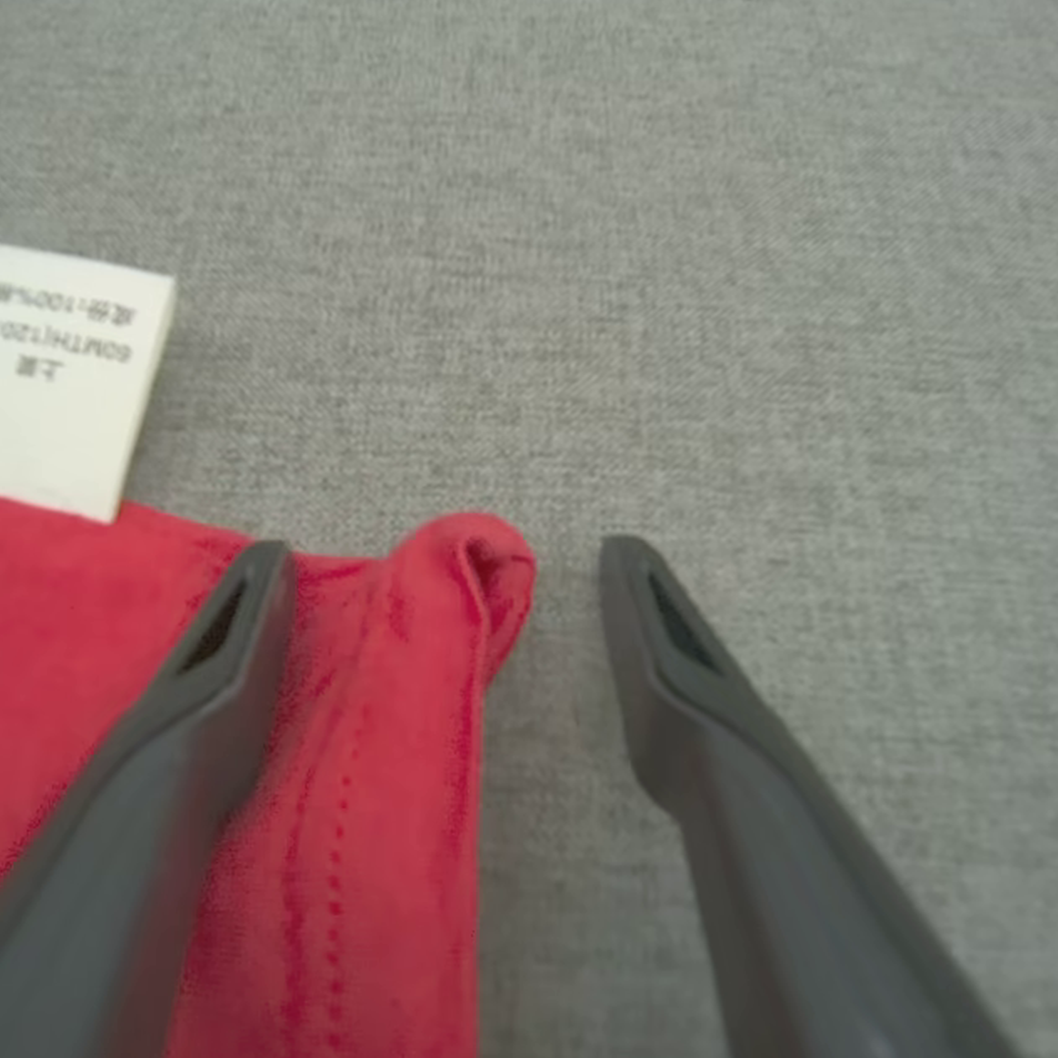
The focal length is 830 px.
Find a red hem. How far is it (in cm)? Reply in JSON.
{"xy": [383, 837], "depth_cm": 8.0}
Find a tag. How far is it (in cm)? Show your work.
Location: (41, 383)
Opposite edges: (10, 496), (70, 256)
Span in pixels = √((70 − 10)² + (496 − 256)²) = 247 px
Physical span ≈ 3.1 cm
Distance from the camera = focal length × physical span ÷ span in pixels = 830 × 3.1 ÷ 247 = 10.4 cm
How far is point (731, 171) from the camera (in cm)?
13.9
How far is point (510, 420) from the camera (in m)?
0.114
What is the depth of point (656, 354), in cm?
12.0
